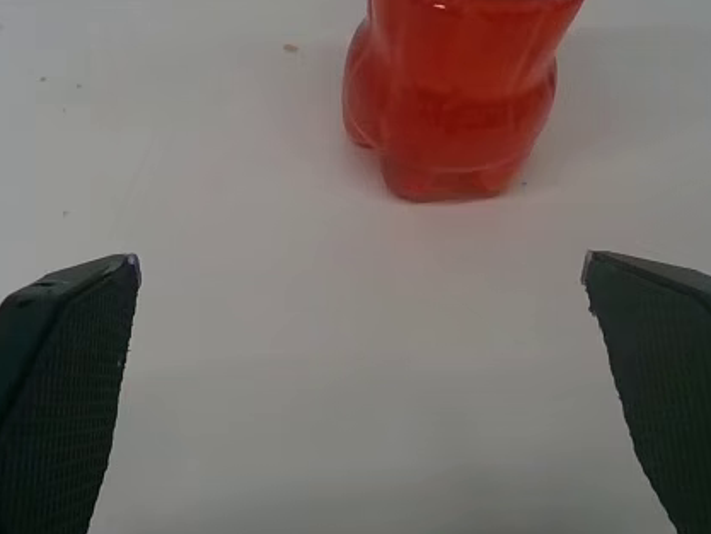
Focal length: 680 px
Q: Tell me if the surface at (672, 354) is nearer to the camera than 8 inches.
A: yes
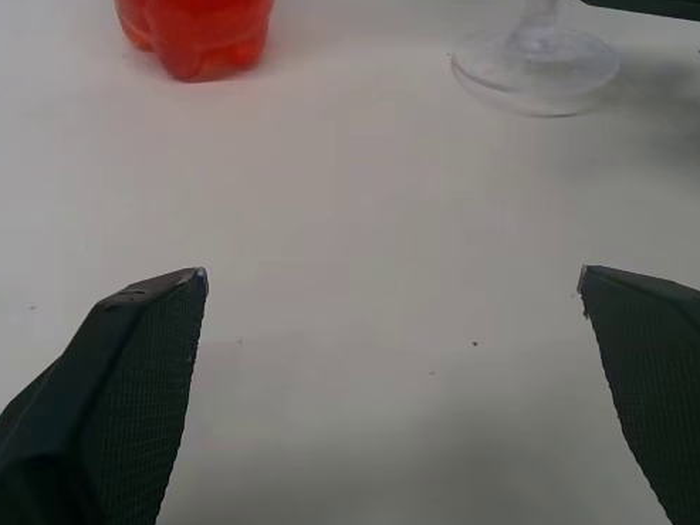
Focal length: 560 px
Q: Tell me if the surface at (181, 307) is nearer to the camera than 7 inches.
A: yes
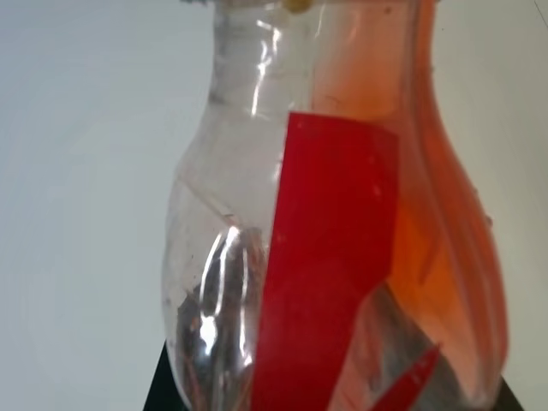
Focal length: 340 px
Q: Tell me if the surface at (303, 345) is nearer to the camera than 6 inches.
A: yes
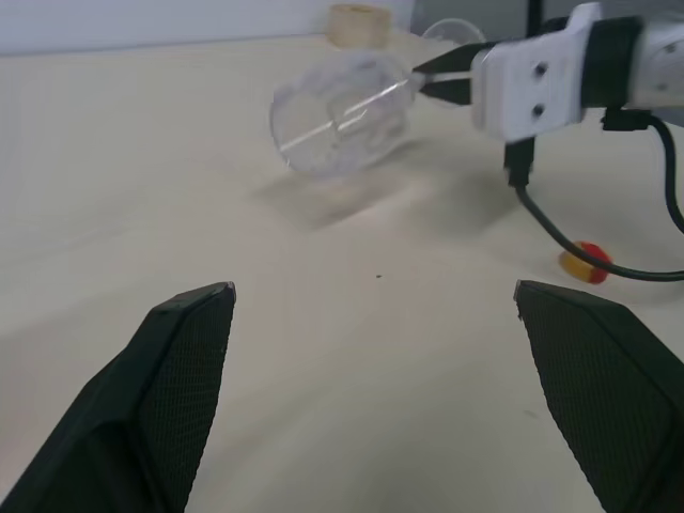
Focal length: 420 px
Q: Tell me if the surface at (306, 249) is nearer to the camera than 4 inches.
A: no
